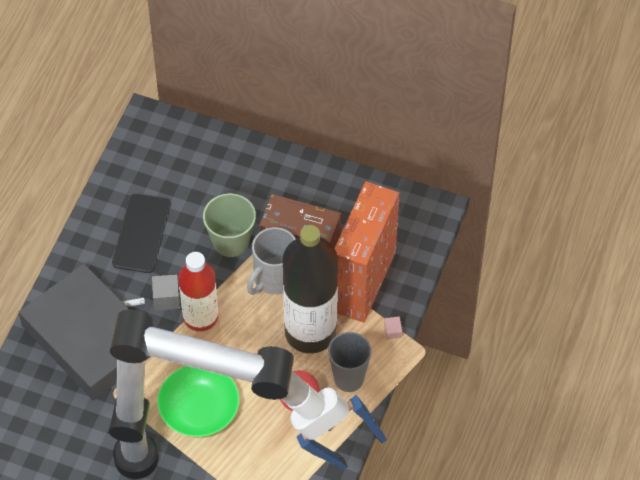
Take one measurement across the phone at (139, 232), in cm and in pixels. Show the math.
Physical size ≈ 7.2 cm
Edges: (121, 228), (161, 238)
Size in pixels = √((161 - 121)² + (238 - 228)²) = 41 px
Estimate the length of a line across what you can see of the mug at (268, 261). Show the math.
Physical size ≈ 11.0 cm
Edges: (262, 290), (276, 228)
Size in pixels = √((276 - 262)² + (290 - 228)²) = 64 px
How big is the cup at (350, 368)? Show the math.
Physical size ≈ 10.2 cm
Edges: (350, 332), (350, 391)
Size in pixels = 391 - 332 = 59 px
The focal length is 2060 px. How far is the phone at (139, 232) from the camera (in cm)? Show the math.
Distance = focal length × physical size / size in pixels = 2060 × 7.2 / 41 = 361.8 cm
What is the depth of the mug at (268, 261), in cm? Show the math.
Distance = focal length × physical size / size in pixels = 2060 × 11.0 / 64 = 354.1 cm
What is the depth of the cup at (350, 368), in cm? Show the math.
Distance = focal length × physical size / size in pixels = 2060 × 10.2 / 59 = 356.1 cm
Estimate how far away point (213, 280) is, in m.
3.371
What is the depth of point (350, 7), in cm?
347.5
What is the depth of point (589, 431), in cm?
424.3
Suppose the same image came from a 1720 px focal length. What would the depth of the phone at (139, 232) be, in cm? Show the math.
Distance = focal length × physical size / size in pixels = 1720 × 7.2 / 41 = 302.0 cm
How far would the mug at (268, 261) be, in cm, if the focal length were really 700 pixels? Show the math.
Distance = focal length × physical size / size in pixels = 700 × 11.0 / 64 = 120.3 cm
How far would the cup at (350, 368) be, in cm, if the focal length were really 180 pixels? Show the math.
Distance = focal length × physical size / size in pixels = 180 × 10.2 / 59 = 31.1 cm
